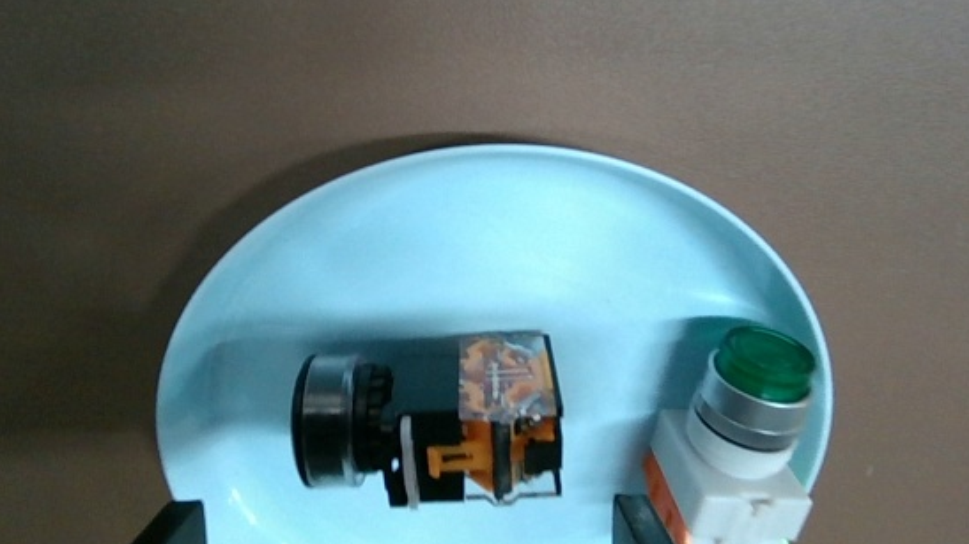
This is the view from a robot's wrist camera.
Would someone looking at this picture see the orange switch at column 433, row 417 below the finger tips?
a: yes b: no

b

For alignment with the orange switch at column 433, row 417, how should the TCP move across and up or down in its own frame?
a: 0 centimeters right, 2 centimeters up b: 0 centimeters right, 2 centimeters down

a

